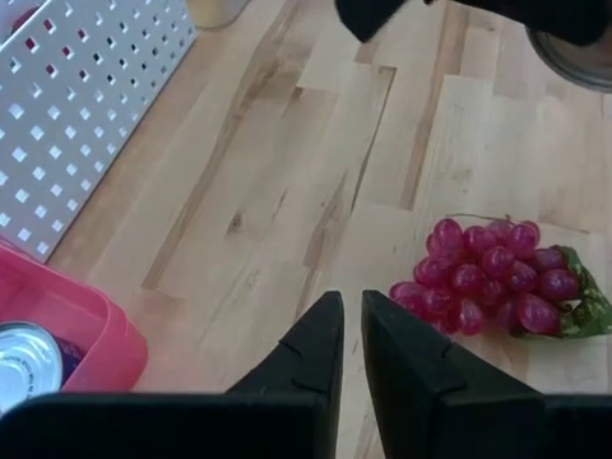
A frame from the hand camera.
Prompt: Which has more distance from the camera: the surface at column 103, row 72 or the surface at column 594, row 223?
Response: the surface at column 103, row 72

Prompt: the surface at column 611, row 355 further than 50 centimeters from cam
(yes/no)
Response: no

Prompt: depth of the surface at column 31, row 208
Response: 29.5 centimeters

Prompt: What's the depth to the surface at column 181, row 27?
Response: 41.5 centimeters

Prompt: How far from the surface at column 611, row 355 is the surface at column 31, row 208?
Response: 39.3 centimeters

